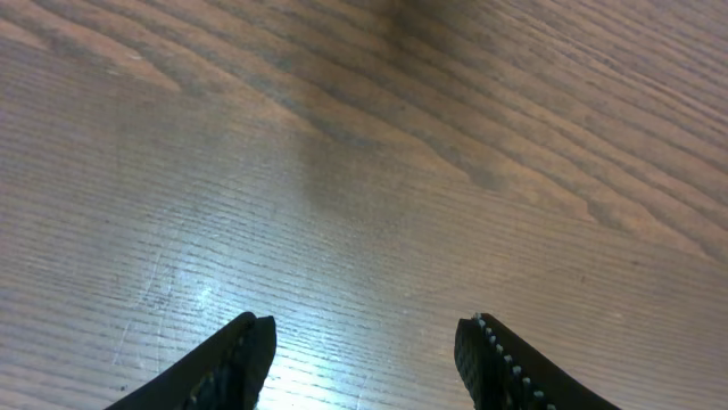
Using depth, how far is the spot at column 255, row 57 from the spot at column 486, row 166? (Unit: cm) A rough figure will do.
Straight line: 14 cm.
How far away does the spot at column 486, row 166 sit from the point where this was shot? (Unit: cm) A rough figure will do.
It's about 21 cm away.
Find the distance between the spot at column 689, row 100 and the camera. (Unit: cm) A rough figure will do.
Estimated at 23 cm.
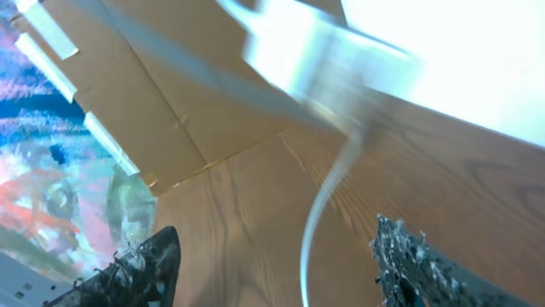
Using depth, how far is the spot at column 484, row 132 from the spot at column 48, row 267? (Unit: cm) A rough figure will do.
Straight line: 136 cm.
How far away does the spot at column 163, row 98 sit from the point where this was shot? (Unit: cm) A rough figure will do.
It's about 82 cm away.
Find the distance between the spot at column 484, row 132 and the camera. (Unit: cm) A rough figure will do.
Estimated at 55 cm.
